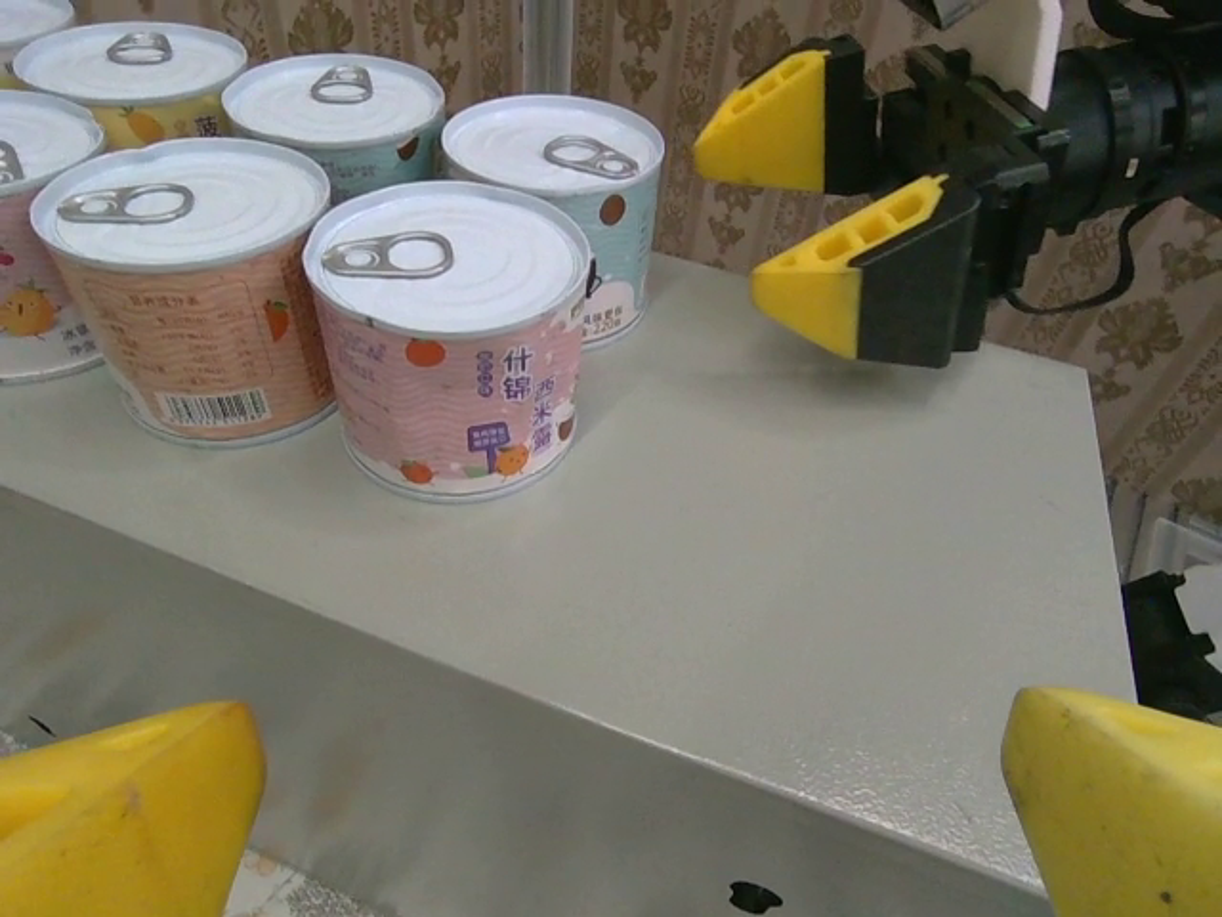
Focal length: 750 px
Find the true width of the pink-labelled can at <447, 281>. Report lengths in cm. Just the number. 6.7
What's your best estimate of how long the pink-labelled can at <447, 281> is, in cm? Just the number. 9.6
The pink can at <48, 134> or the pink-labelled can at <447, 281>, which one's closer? pink-labelled can
